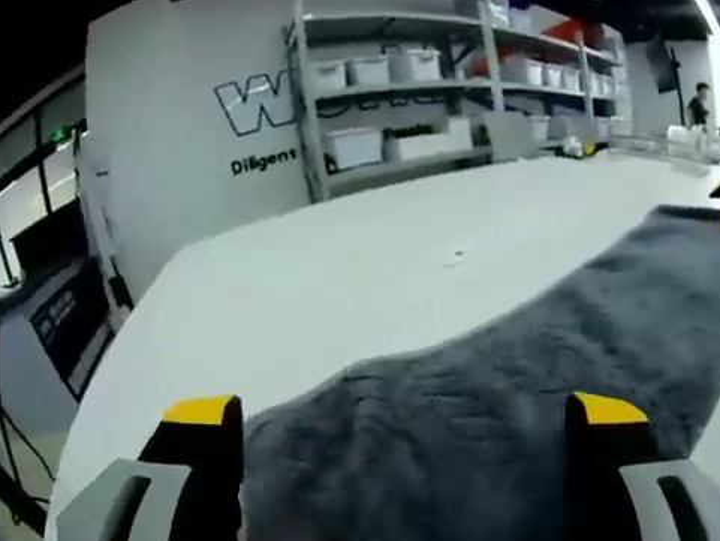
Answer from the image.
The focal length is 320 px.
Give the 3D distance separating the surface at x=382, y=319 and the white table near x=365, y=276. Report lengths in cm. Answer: 10.3 centimeters
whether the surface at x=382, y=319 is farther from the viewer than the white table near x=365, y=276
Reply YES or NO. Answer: NO
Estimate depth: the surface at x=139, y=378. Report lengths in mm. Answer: 260 millimeters
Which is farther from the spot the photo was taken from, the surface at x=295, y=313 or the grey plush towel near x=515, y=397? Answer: the surface at x=295, y=313
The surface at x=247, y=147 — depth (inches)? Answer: 88.7 inches
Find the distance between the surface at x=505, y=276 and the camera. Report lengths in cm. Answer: 30.6 centimeters
